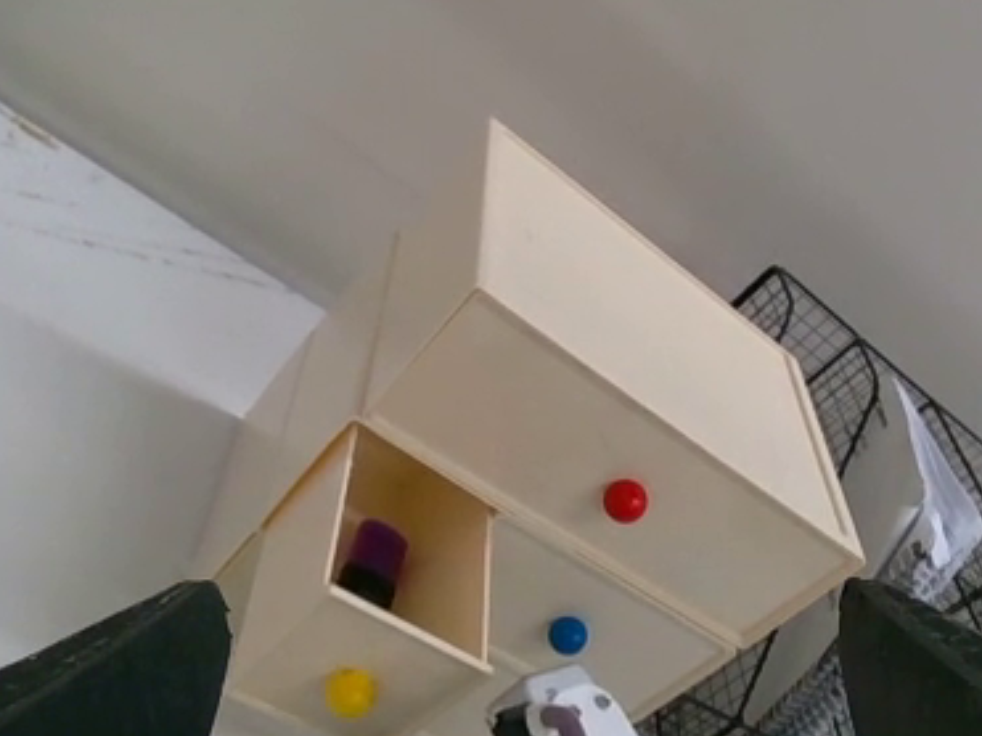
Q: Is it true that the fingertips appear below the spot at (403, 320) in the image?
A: Yes.
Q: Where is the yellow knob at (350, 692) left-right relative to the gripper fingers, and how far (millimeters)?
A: Left by 74 millimetres.
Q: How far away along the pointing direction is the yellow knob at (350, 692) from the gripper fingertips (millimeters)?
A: About 102 millimetres.
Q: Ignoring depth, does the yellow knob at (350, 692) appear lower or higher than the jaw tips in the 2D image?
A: Lower.
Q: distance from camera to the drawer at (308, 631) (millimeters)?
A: About 369 millimetres.
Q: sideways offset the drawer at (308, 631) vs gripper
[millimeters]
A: Left by 86 millimetres.
